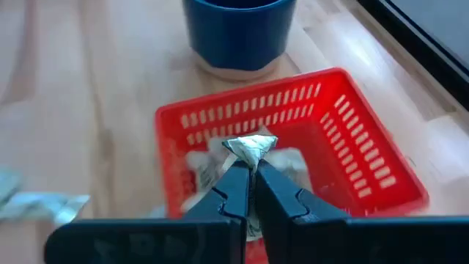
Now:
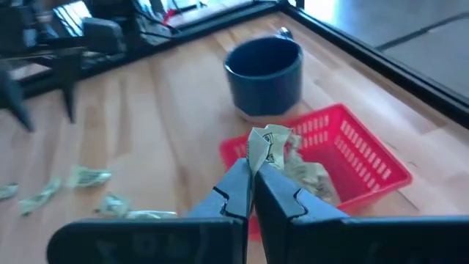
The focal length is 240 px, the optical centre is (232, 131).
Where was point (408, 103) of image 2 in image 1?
[415, 74]
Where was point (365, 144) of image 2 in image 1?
[366, 134]
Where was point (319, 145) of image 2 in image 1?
[298, 121]
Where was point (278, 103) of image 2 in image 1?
[252, 53]
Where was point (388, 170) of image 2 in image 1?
[392, 178]
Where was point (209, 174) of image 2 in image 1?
[144, 147]
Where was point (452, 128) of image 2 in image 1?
[460, 116]
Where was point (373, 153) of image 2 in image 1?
[375, 149]
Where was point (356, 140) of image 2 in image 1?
[354, 125]
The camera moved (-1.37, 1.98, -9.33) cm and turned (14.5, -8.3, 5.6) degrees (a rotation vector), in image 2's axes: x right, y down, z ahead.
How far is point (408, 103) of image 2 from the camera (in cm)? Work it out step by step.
Match in image 1: (415, 74)
Lens distortion: small
Corrected for the turn = (415, 74) rotated by (-14.5, 8.3, -5.6) degrees = (464, 112)
Shift in x = 464 - 408 = 56 px
Pixels from centre = 464 - 232 = 232 px
Depth = (focal length · move right - pixels from centre · move ahead) / shift = (240 · (-1.37) - 232 · (-9.33)) / 56 = (-328.8 - (-2164.56)) / 56 = 1835.76 / 56 = 32.8 cm
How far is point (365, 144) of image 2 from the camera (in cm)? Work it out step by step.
Match in image 1: (366, 134)
Lens distortion: small
Corrected for the turn = (366, 134) rotated by (-14.5, 8.3, -5.6) degrees = (424, 183)
Shift in x = 424 - 365 = 59 px
Pixels from centre = 424 - 232 = 192 px
Depth = (focal length · move right - pixels from centre · move ahead) / shift = (240 · (-1.37) - 192 · (-9.33)) / 59 = (-328.8 - (-1791.36)) / 59 = 1462.56 / 59 = 24.8 cm
